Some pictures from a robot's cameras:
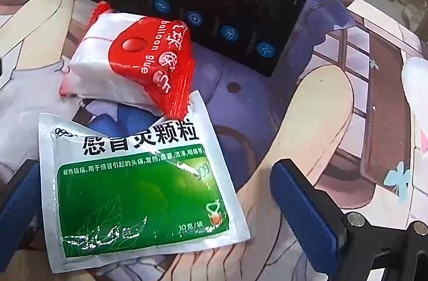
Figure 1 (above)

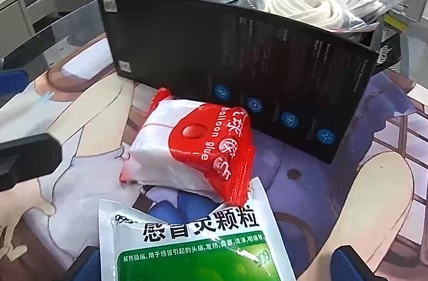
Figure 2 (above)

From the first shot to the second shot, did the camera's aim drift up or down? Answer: up
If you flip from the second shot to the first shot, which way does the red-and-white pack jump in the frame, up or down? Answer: up
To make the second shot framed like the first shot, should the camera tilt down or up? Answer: down
